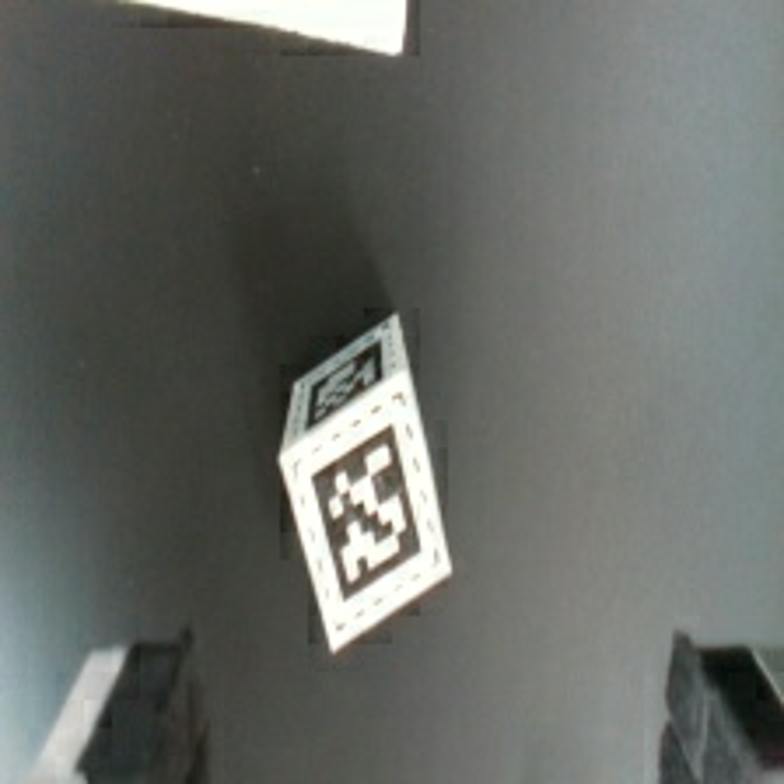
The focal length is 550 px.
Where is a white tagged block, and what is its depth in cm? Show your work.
Pixel: (355, 460)
Edges: (292, 498), (429, 469)
Size in the image = √((429 - 292)² + (498 - 469)²) = 140 px
Real size ≈ 3.1 cm
Depth = focal length × real size / size in the image = 550 × 3.1 / 140 = 12.2 cm
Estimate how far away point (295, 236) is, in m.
0.14
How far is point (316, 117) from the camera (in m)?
0.14
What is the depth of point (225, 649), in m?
0.16
